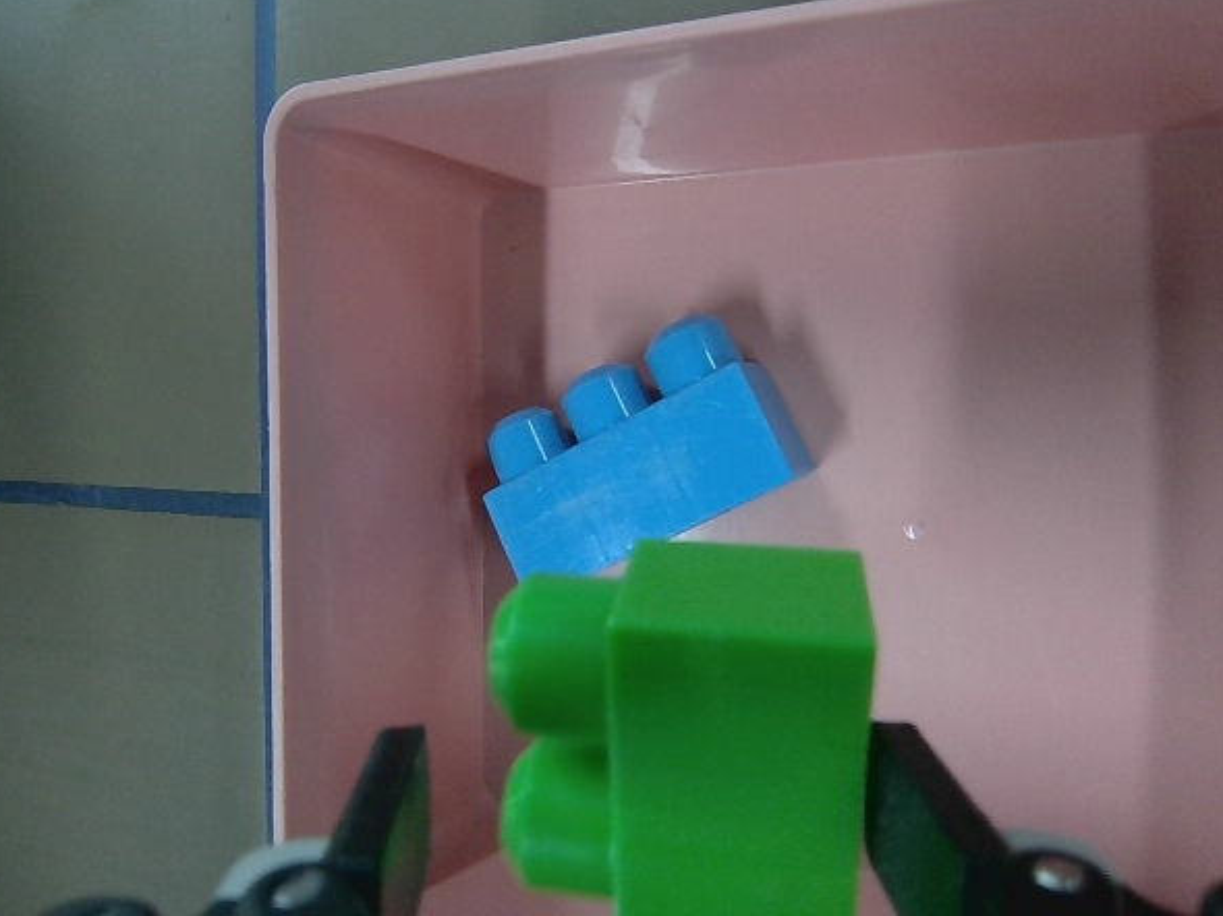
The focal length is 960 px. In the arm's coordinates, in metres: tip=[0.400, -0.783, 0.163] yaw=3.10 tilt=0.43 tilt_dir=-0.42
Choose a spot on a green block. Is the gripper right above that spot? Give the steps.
Green block: pixel (689, 780)
Going straight down, the gripper lands at: (643, 765)
Error right in the picture: about 0.015 m
Error up in the picture: about 0.006 m
Picture right, in the arm's axes = (cos(yaw), sin(yaw)) = (cos(3.10), sin(3.10)) = (-0.999, 0.042)
Picture up, in the arm's axes = (-sin(yaw), cos(yaw)) = (-0.042, -0.999)
Move = error right * picture right + error up * picture up = 0.015 * (-0.999, 0.042) + 0.006 * (-0.042, -0.999) = (-0.015, -0.005) m
Goal = tip + move = (0.400, -0.783) + (-0.015, -0.005) = (0.385, -0.788) m
Length of the move = sqrt((-0.015)^2 + (-0.005)^2) = 0.016 m
Lined up (within 0.02 m)? 0.016 < 0.02, so yes
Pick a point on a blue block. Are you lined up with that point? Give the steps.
Blue block: pixel (653, 469)
Going straight down, the gripper lands at: (643, 765)
Error right in the picture: about -0.037 m
Error up in the picture: about 0.049 m
Picture right, in the arm's axes = (cos(yaw), sin(yaw)) = (cos(3.10), sin(3.10)) = (-0.999, 0.042)
Picture up, in the arm's axes = (-sin(yaw), cos(yaw)) = (-0.042, -0.999)
Move = error right * picture right + error up * picture up = -0.037 * (-0.999, 0.042) + 0.049 * (-0.042, -0.999) = (0.035, -0.051) m
Goal = tip + move = (0.400, -0.783) + (0.035, -0.051) = (0.435, -0.834) m
Length of the move = sqrt(0.035^2 + (-0.051)^2) = 0.062 m
Lined up (within 0.02 m)? 0.062 >= 0.02, so no
